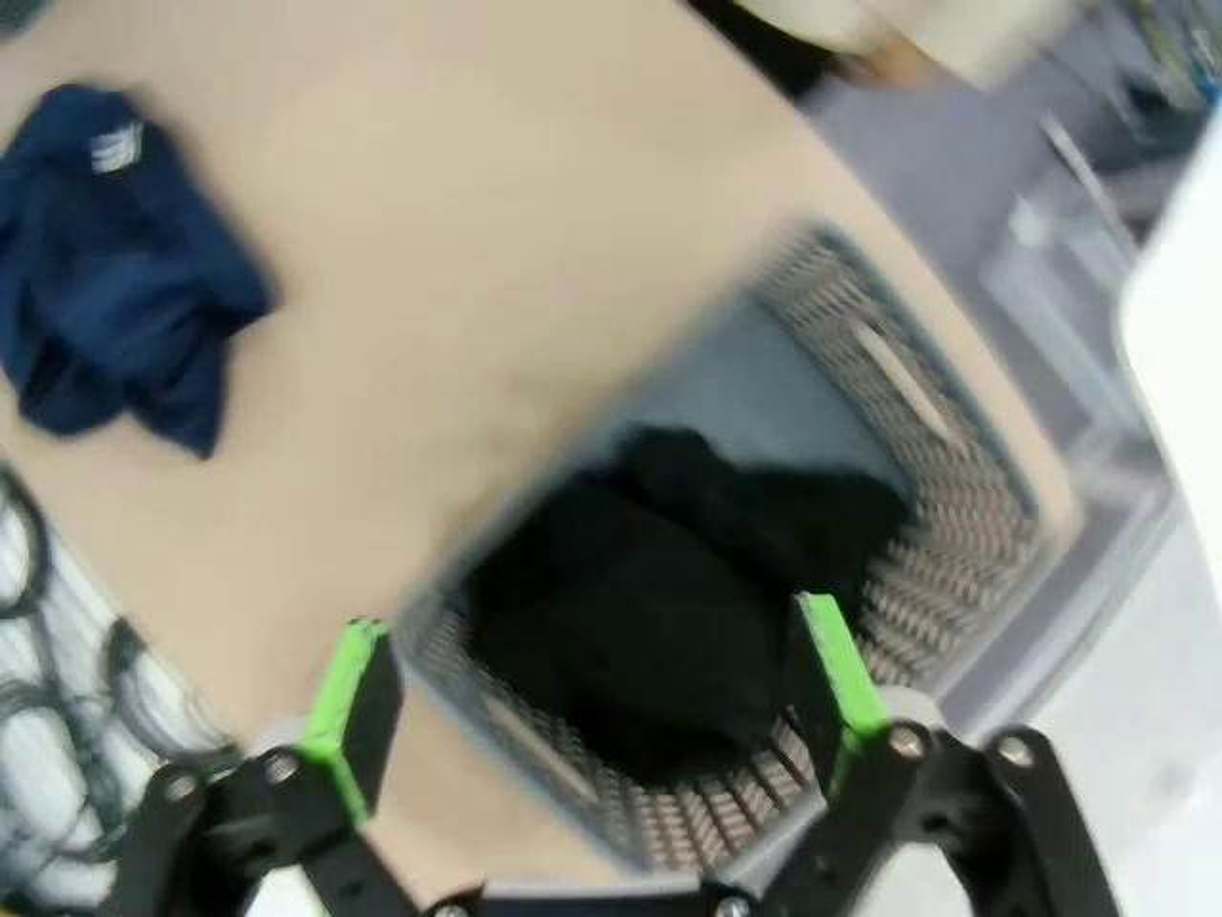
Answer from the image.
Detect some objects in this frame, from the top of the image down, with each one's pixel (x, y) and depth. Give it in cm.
1. black cloth: [795, 65], 67.5 cm
2. navy blue cloth: [123, 287], 31.3 cm
3. gray plastic basket: [820, 363], 44.5 cm
4. black cloth: [644, 606], 32.3 cm
5. black cable: [123, 646], 52.5 cm
6. black cable: [102, 795], 51.4 cm

